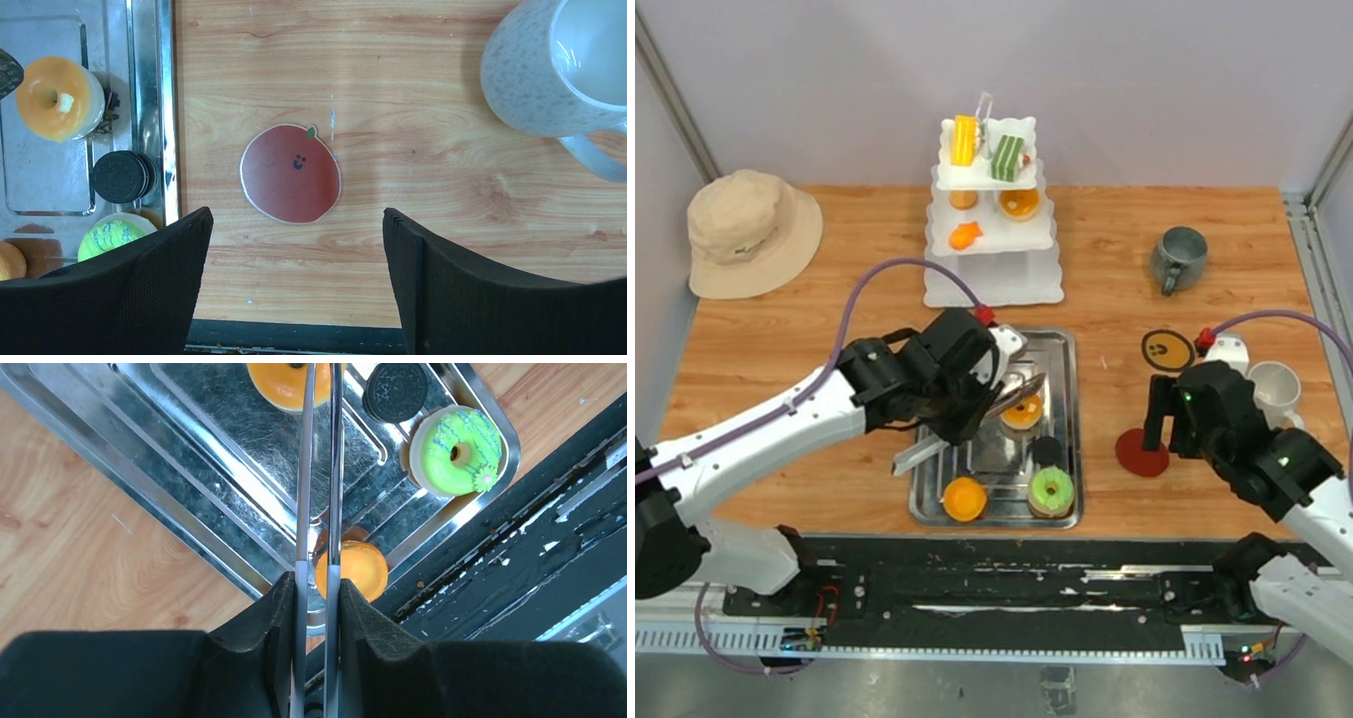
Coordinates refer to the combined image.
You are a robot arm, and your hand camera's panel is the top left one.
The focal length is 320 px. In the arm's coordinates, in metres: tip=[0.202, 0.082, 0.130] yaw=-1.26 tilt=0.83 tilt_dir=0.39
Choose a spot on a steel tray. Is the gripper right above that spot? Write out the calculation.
Steel tray: pixel (152, 111)
Going straight down, the gripper lands at: (316, 193)
Error right in the picture ≈ -0.144 m
Error up in the picture ≈ 0.071 m
Picture right, in the arm's axes = (cos(yaw), sin(yaw)) = (cos(-1.26), sin(-1.26)) = (0.306, -0.952)
Picture up, in the arm's axes = (-sin(yaw), cos(yaw)) = (0.952, 0.306)
Move = error right × picture right + error up × picture up = -0.144 × (0.306, -0.952) + 0.071 × (0.952, 0.306) = (0.024, 0.159) m
Target = tip + move = (0.202, 0.082) + (0.024, 0.159) = (0.226, 0.241) m
Distance to move = √(0.024² + 0.159²) = 0.161 m
Lined up (within 0.02 m)? 0.161 ≥ 0.02, so no
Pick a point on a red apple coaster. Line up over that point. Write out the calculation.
Red apple coaster: pixel (290, 173)
Going straight down, the gripper lands at: (316, 193)
Error right in the picture ≈ -0.022 m
Error up in the picture ≈ 0.017 m
Picture right, in the arm's axes = (cos(yaw), sin(yaw)) = (cos(-1.26), sin(-1.26)) = (0.306, -0.952)
Picture up, in the arm's axes = (-sin(yaw), cos(yaw)) = (0.952, 0.306)
Move = error right × picture right + error up × picture up = -0.022 × (0.306, -0.952) + 0.017 × (0.952, 0.306) = (0.009, 0.026) m
Target = tip + move = (0.202, 0.082) + (0.009, 0.026) = (0.211, 0.108) m
Distance to move = √(0.009² + 0.026²) = 0.028 m
Lined up to begin with (within 0.02 m)? 0.028 ≥ 0.02, so no
